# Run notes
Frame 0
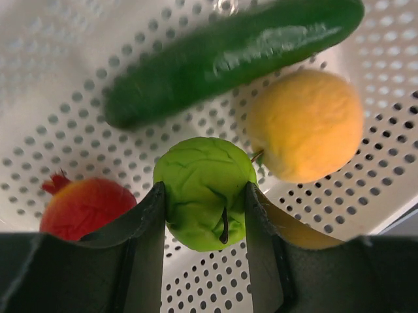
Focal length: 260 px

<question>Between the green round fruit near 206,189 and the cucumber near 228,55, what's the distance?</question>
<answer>3.0 inches</answer>
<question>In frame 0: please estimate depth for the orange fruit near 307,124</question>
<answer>6.2 inches</answer>
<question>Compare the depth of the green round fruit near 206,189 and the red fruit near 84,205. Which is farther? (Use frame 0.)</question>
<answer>The red fruit</answer>
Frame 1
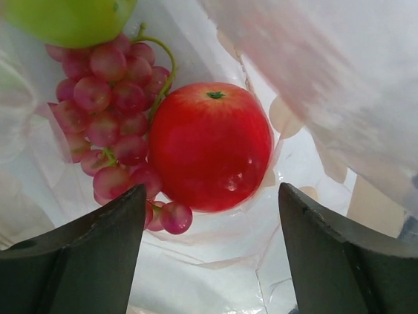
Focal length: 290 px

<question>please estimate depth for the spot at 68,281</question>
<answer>2.8 inches</answer>
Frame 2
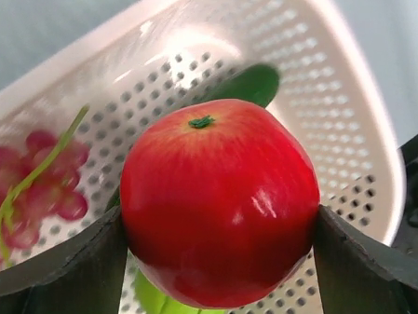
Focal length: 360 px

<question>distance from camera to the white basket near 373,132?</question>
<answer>9.7 inches</answer>
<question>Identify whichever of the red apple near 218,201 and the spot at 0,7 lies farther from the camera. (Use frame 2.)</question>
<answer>The spot at 0,7</answer>
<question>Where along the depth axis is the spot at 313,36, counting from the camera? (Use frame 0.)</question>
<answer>5.8 inches</answer>
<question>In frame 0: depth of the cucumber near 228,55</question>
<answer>5.6 inches</answer>
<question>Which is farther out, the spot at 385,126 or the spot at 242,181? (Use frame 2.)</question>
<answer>The spot at 385,126</answer>
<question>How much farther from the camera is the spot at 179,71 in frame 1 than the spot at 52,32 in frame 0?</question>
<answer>1.6 inches</answer>
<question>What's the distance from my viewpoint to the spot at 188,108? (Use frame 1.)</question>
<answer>6.1 inches</answer>
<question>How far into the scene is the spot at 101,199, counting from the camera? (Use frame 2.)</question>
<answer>10.3 inches</answer>
